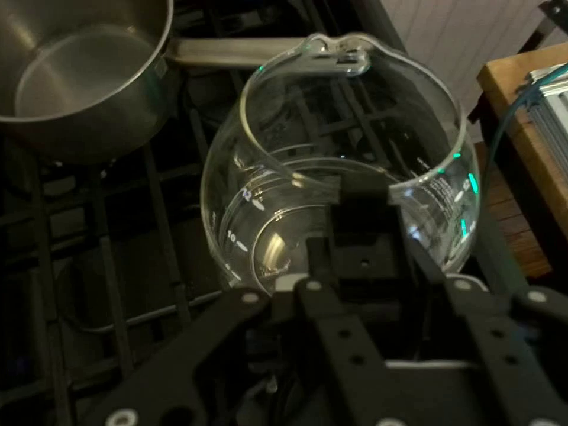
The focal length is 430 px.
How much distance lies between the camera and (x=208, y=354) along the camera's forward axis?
3.76 inches

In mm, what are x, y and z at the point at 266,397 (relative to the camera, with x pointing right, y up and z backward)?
(-14, -150, -352)

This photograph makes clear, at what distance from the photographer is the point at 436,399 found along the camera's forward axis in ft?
0.282

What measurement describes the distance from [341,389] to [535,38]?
0.654 metres

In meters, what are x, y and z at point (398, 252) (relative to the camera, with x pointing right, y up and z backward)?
(0.042, -0.015, -0.159)

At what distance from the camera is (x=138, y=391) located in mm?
85

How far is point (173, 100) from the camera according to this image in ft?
1.290

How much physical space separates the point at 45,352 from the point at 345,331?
13.42 inches

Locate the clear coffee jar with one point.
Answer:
(305, 195)

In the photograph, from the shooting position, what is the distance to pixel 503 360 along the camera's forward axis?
88 mm

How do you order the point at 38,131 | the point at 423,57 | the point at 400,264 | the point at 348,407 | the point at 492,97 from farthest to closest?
the point at 423,57
the point at 492,97
the point at 38,131
the point at 400,264
the point at 348,407

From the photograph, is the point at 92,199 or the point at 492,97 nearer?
the point at 92,199

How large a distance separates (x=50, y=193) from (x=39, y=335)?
0.128m

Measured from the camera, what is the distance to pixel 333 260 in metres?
0.146

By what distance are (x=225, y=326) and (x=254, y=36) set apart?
42.7 cm

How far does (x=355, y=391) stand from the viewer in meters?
0.077

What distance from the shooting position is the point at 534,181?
53.9 centimetres

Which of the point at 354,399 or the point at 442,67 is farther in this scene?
the point at 442,67
